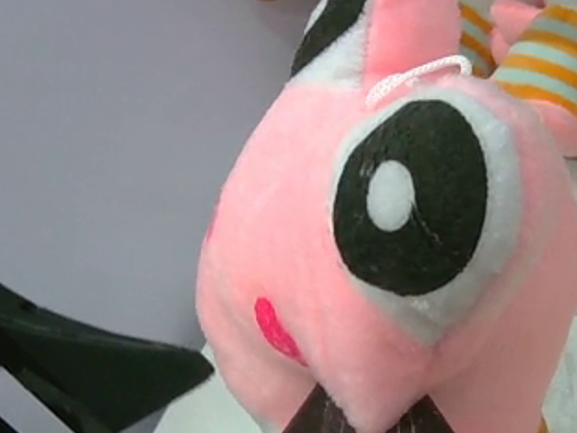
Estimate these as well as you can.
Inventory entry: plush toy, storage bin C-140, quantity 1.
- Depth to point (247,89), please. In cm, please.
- 75.2 cm.
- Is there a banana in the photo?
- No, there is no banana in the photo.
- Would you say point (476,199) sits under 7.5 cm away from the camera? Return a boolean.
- False
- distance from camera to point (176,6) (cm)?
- 70.0 cm.
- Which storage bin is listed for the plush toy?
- Bin C-140
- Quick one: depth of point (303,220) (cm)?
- 12.6 cm.
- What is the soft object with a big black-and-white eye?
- It is a plush toy.
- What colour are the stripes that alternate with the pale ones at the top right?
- Those stripes are orange.
